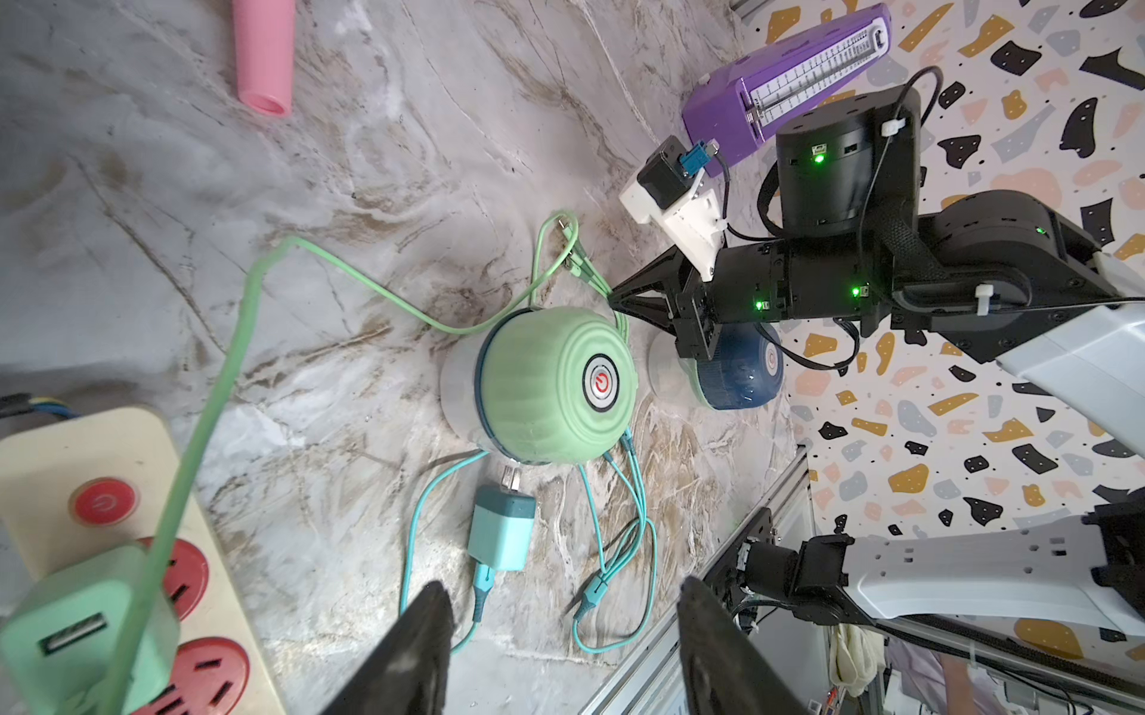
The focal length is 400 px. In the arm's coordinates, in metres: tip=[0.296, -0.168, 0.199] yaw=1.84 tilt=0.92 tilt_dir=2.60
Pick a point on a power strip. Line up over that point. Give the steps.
Power strip: pixel (89, 470)
Where the gripper would land: (341, 496)
Error right in the image ≈ -0.093 m
Error up in the image ≈ 0.024 m
Image right, in the arm's axes = (cos(yaw), sin(yaw)) = (cos(1.84), sin(1.84)) = (-0.266, 0.964)
Image up, in the arm's axes = (-sin(yaw), cos(yaw)) = (-0.964, -0.266)
Move = error right · image right + error up · image up = -0.093 · (-0.266, 0.964) + 0.024 · (-0.964, -0.266) = (0.002, -0.096) m
New position = tip + move = (0.296, -0.168) + (0.002, -0.096) = (0.298, -0.264) m
Length of the move = √(0.002² + (-0.096)²) = 0.096 m
Already lined up (within 0.02 m)? 0.096 ≥ 0.02, so no
